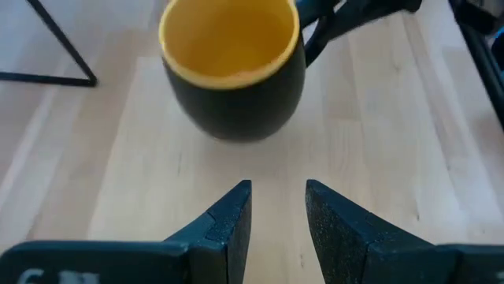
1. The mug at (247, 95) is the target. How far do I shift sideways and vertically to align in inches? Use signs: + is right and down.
(-0.6, -1.2)
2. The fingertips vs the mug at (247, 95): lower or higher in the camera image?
lower
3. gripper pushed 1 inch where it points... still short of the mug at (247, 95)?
yep
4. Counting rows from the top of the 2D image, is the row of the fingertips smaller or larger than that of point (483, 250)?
smaller
